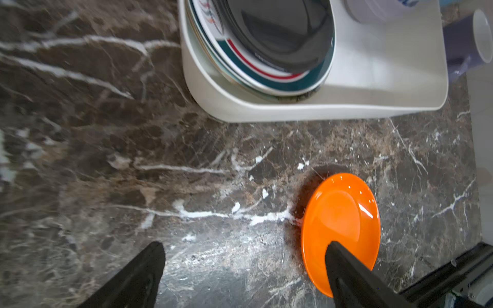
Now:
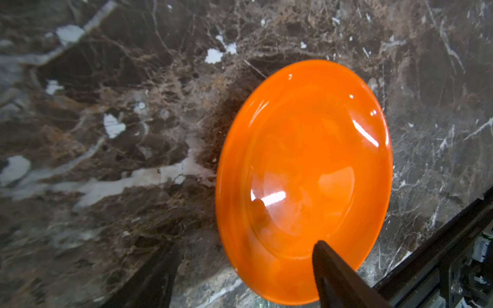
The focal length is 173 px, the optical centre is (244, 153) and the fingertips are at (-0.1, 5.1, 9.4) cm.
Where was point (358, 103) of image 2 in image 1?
[362, 195]
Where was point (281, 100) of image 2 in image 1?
[327, 189]
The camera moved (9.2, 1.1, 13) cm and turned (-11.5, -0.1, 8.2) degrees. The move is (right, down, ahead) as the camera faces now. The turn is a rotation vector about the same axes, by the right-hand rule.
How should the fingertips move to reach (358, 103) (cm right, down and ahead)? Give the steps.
Same point in image 1: (362, 195)
Lens distortion: small, but non-square pixels can throw off triangulation
Depth by eye ≈ 13.1 cm
Right of the camera ≈ 8.6 cm
Down from the camera ≈ -3.6 cm
From the fingertips = (right, down, depth) - fingertips = (8.6, -3.6, 13.1) - (-0.1, 5.1, 9.4) = (8.7, -8.7, 3.7) cm
Between the fingers? no
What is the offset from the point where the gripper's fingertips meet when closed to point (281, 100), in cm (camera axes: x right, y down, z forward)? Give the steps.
Same point in image 1: (327, 189)
Lens distortion: small
Corrected for the turn = (327, 189) rotated by (11.5, 0.1, -8.2) degrees = (328, 142)
Parallax in x = 328 - 281 = 47 px
Pixels from centre = 328 - 244 = 84 px
Depth = (focal length · move right - pixels from centre · move ahead) / parallax = (173 · 9.2 - 84 · 13) / 47 = (1591.6 - 1092) / 47 = 499.6 / 47 = 10.6 cm
Right of the camera ≈ 2.2 cm
Down from the camera ≈ -3.1 cm
From the fingertips = (right, down, depth) - fingertips = (2.2, -3.1, 10.6) - (-0.1, 5.1, 9.4) = (2.3, -8.2, 1.2) cm
Between the fingers? no
